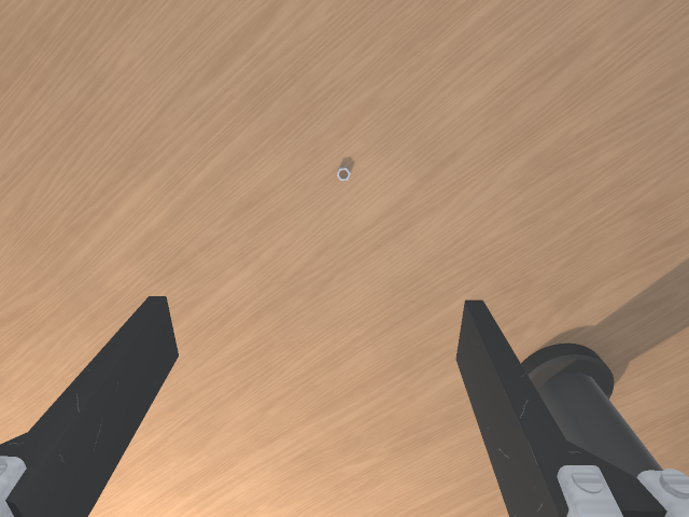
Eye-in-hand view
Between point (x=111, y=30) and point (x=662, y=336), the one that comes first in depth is point (x=111, y=30).
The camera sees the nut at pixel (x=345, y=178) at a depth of 33 cm.
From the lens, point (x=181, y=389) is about 43 cm away.
